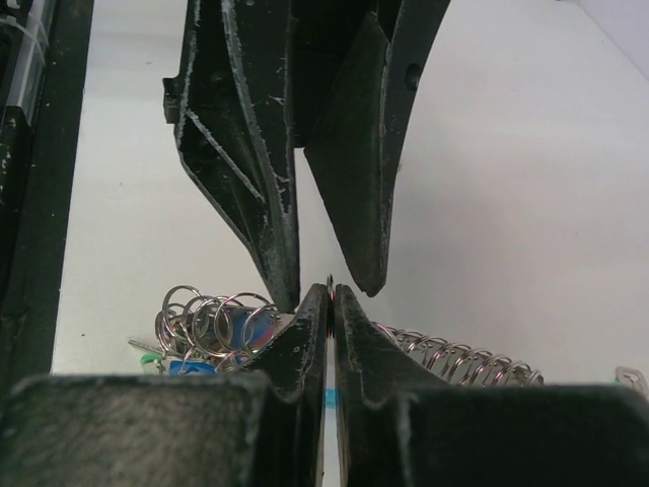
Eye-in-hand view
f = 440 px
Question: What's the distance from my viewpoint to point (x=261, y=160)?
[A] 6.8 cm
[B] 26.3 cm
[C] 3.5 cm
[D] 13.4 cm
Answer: D

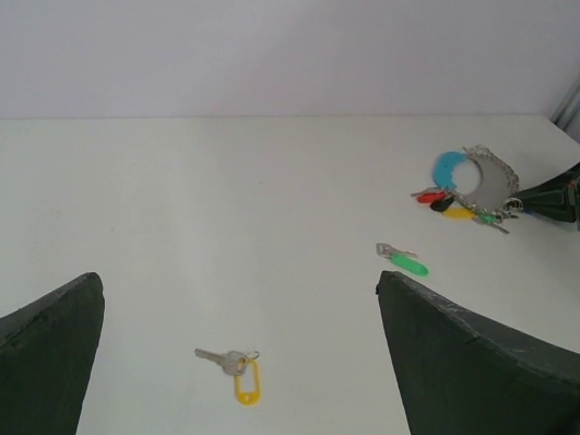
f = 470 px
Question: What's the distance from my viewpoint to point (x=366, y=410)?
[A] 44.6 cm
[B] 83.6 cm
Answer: A

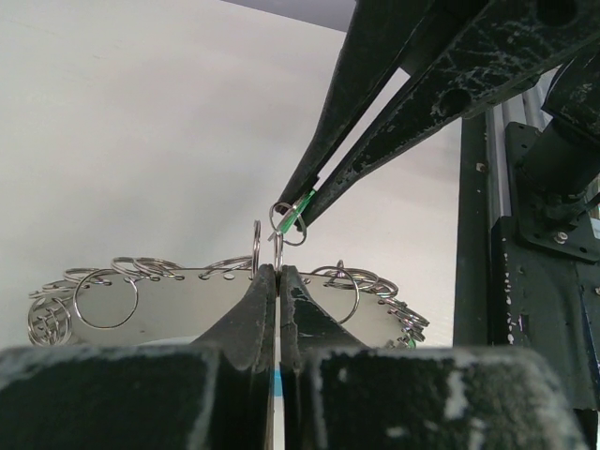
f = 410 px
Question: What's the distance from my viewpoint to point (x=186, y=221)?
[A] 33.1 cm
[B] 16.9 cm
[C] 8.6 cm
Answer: A

